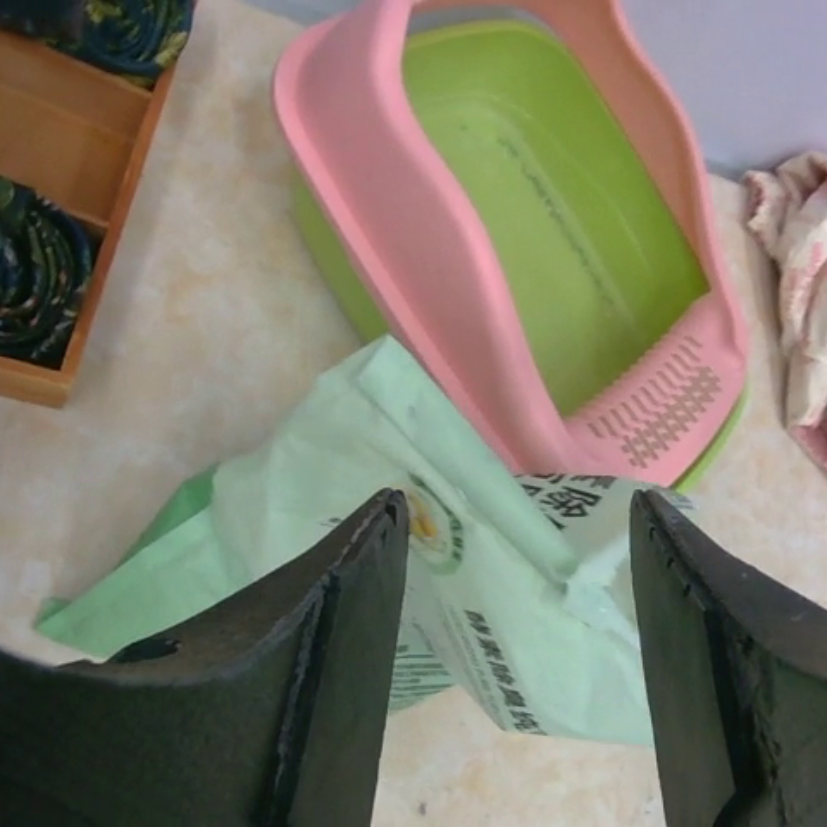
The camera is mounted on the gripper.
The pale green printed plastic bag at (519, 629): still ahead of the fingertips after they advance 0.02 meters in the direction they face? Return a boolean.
True
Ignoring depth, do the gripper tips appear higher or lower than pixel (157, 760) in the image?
Higher
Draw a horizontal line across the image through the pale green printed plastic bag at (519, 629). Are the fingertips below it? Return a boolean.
False
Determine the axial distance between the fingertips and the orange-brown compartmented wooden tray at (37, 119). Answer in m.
Approx. 0.312 meters
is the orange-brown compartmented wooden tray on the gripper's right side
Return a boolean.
False
